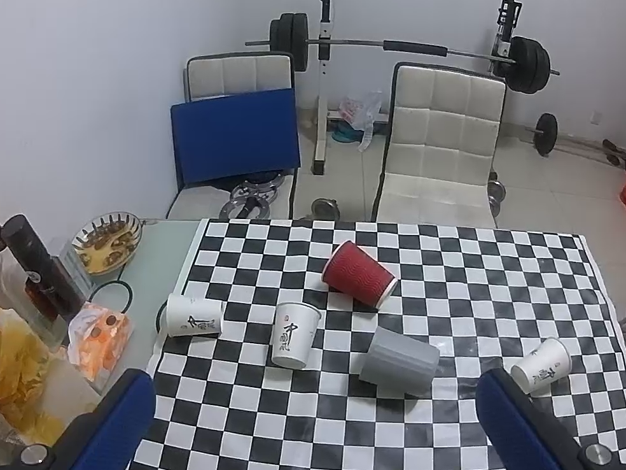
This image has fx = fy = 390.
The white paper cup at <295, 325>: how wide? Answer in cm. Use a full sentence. The white paper cup at <295, 325> measures 6.1 centimetres across.
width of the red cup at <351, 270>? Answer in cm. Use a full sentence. Edge to edge, the red cup at <351, 270> spans 7.1 centimetres.
